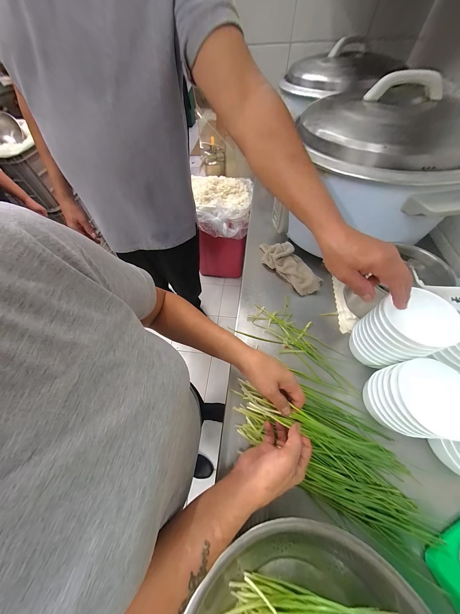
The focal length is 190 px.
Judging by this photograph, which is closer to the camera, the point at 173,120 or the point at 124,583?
the point at 124,583

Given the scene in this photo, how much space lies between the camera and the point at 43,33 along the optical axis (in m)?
0.346

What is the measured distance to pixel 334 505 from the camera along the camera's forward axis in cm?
29.6

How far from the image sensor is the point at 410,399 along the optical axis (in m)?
0.289

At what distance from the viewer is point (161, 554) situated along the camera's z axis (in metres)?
0.211

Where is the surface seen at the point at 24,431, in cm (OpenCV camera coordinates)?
(-13.8, 8.3, 13.0)

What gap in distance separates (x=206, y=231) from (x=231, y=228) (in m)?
0.163

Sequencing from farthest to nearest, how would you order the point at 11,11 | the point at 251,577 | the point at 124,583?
the point at 11,11 > the point at 251,577 > the point at 124,583

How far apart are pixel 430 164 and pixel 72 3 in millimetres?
674

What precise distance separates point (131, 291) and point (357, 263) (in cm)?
32.5

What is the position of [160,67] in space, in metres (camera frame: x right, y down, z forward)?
(-0.131, -0.452, 0.365)

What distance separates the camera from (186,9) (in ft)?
1.106

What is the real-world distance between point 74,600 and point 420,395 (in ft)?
1.370

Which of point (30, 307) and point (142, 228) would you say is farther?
point (142, 228)

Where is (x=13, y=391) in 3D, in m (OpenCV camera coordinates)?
(-0.147, 0.057, 0.131)

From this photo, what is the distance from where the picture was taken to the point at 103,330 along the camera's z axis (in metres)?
0.182

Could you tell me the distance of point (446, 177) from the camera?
0.339 m

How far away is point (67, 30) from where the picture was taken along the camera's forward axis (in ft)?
1.095

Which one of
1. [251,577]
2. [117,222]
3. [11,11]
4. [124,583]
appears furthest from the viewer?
[117,222]

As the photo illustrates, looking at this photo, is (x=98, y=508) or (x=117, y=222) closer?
(x=98, y=508)

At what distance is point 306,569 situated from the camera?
0.275 metres

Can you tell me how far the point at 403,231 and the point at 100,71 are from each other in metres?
0.717

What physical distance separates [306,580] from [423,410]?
0.949 ft
